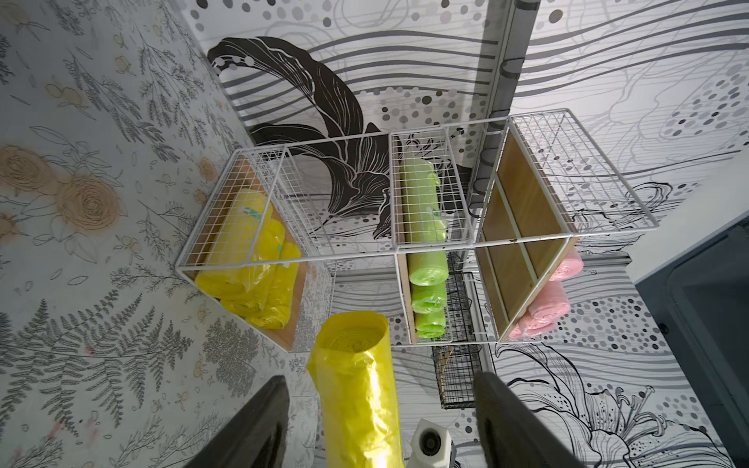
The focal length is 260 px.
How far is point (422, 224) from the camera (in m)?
0.304
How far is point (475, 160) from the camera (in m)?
0.520
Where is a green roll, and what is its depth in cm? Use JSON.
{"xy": [427, 296], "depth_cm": 33.5}
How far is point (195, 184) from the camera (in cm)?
31.9
